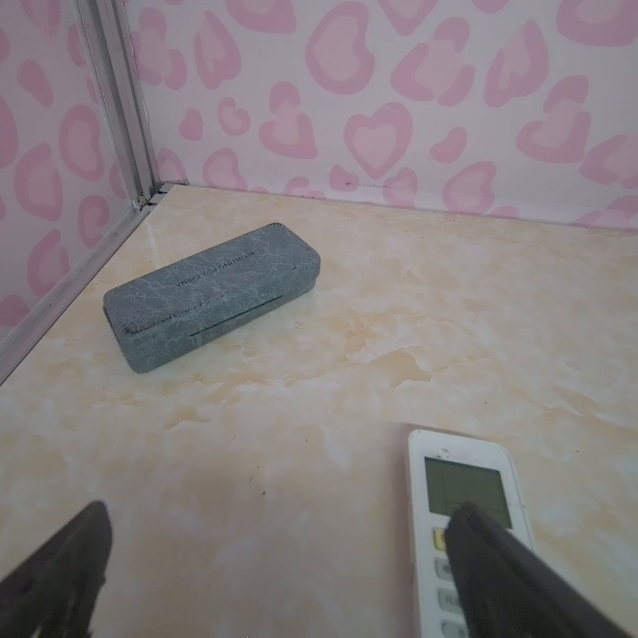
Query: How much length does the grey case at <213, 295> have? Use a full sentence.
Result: The longest visible dimension of the grey case at <213, 295> is 0.159 m.
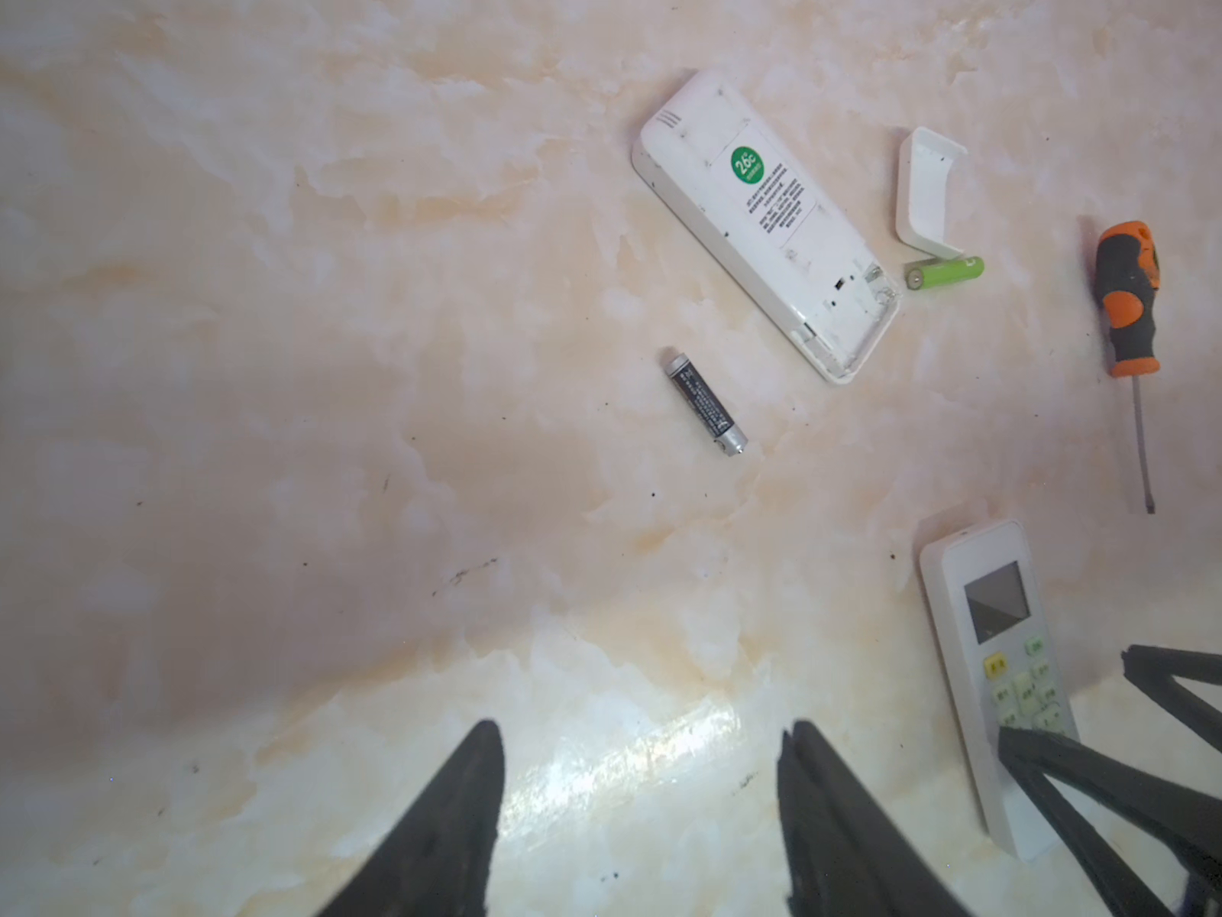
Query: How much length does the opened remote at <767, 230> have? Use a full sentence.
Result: The longest visible dimension of the opened remote at <767, 230> is 0.130 m.
